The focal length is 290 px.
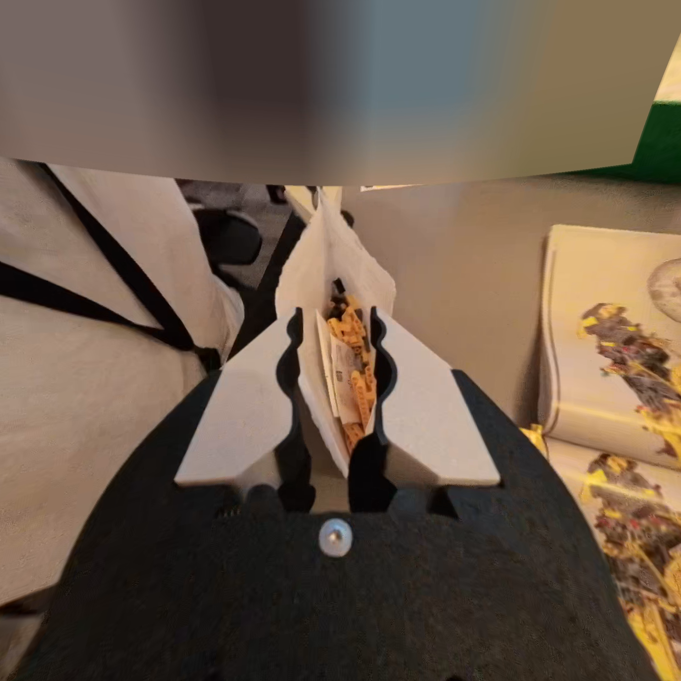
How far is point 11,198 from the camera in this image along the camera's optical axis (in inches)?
6.46

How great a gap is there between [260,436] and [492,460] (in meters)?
0.06

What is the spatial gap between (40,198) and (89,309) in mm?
72

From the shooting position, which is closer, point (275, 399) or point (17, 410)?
point (275, 399)

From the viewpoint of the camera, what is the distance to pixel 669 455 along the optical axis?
0.832ft

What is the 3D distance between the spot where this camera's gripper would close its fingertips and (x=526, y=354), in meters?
0.28

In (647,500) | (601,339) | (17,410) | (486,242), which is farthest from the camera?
(486,242)

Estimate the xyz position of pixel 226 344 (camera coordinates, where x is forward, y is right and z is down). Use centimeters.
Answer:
(40.7, -16.2, 0.6)

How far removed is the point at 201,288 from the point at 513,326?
1.213ft

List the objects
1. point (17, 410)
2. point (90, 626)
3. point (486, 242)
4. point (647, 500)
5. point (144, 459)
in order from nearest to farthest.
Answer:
1. point (90, 626)
2. point (144, 459)
3. point (17, 410)
4. point (647, 500)
5. point (486, 242)

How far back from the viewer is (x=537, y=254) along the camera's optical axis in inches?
14.37

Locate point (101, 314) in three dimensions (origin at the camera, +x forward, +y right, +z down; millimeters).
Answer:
(221, -185, -20)

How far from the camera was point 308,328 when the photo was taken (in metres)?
0.19

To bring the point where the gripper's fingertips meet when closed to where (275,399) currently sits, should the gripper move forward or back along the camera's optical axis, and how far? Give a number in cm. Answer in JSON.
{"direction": "back", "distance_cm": 7.0}

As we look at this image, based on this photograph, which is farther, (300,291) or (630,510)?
(630,510)

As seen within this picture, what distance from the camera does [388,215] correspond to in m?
0.43

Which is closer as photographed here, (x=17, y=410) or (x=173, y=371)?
(x=17, y=410)

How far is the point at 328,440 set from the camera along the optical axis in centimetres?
20.2

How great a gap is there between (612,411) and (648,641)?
0.624 feet

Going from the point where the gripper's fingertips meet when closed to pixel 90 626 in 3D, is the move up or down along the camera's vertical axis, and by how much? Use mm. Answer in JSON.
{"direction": "down", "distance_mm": 56}

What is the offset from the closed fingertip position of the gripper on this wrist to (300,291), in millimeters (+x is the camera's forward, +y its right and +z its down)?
(44, -27, -19)

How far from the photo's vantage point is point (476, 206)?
40.4cm

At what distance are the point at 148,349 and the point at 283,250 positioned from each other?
0.751 ft

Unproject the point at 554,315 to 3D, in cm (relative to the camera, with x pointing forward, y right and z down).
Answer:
(33.4, 25.0, -2.9)

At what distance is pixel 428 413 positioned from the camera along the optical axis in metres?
0.08

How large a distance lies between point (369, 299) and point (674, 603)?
36.4cm

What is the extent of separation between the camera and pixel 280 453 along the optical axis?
0.07m
